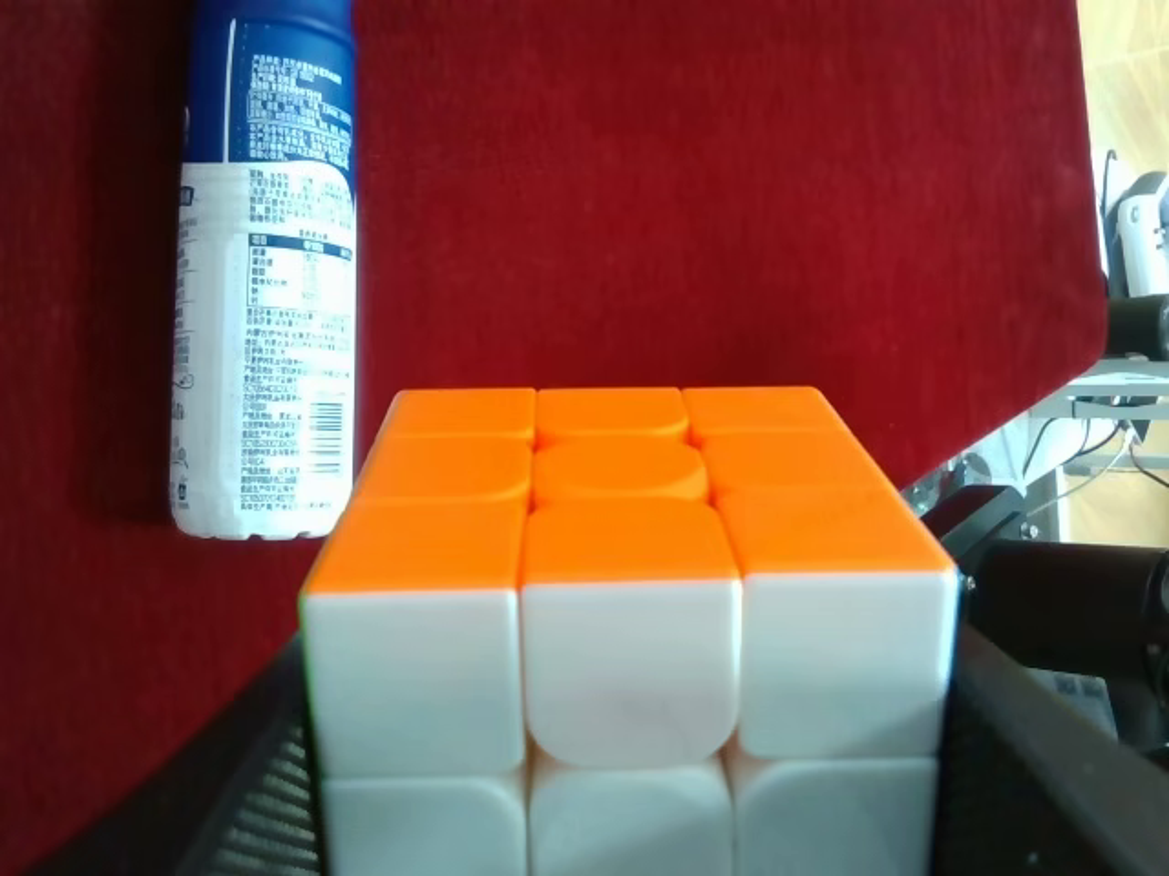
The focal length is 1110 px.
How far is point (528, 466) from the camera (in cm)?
11.2
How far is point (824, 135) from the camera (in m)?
0.56
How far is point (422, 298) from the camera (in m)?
0.40
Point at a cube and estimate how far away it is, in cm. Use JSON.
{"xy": [631, 623], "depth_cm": 8.8}
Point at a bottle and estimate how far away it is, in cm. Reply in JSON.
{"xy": [265, 274], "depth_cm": 30.5}
